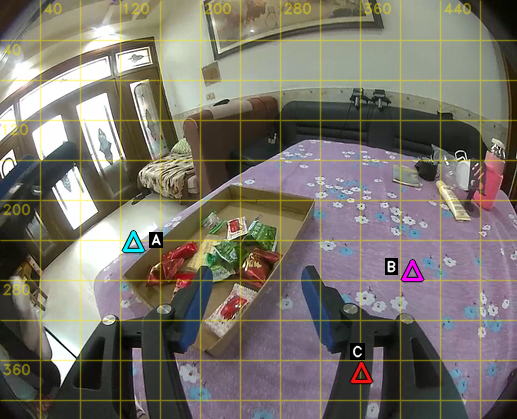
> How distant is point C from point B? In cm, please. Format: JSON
{"answer_cm": 27}
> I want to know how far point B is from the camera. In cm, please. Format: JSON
{"answer_cm": 22}
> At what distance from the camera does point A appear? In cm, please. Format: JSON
{"answer_cm": 172}
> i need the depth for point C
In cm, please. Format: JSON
{"answer_cm": 4}
